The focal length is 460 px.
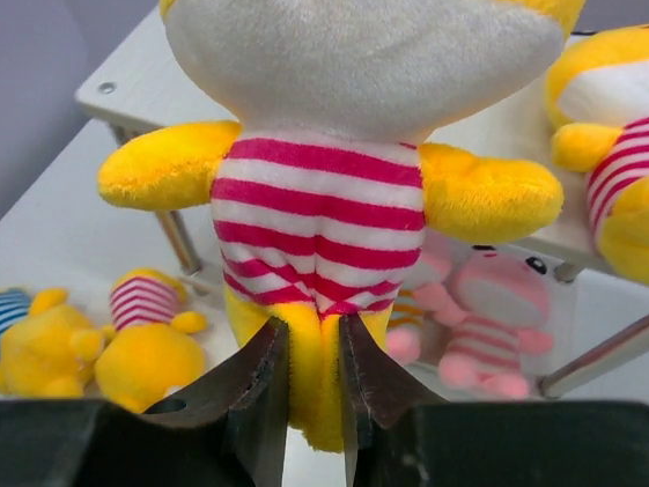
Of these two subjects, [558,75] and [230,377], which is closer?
[230,377]

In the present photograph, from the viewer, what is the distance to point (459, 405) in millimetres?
33

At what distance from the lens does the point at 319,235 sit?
0.126m

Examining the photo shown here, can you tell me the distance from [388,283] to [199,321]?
0.493 metres

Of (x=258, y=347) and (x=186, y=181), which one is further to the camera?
(x=186, y=181)

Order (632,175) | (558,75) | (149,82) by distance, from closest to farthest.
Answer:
(632,175) → (558,75) → (149,82)

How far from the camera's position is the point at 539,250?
29.8 centimetres

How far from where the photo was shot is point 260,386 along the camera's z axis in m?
0.083

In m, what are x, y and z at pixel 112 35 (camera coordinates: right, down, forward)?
(-0.354, -0.348, 0.776)

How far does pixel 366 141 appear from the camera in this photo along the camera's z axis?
0.403 ft

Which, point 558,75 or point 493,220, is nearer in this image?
point 493,220

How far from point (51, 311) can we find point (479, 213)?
1.846ft

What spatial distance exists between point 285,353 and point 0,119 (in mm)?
786

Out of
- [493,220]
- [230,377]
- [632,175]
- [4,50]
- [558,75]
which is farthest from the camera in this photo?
[4,50]

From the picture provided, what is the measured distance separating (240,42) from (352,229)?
54mm

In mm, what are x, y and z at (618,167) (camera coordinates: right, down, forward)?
(166, -43, 255)

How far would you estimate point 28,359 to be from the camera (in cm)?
50.7

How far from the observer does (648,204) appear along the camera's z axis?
226 mm

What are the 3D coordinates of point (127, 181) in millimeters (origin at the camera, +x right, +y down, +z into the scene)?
(-54, -17, 128)

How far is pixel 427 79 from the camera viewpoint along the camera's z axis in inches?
4.35

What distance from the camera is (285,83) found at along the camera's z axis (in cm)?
11.5

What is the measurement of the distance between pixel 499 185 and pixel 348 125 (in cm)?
4.4

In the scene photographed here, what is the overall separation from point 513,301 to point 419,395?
0.451m
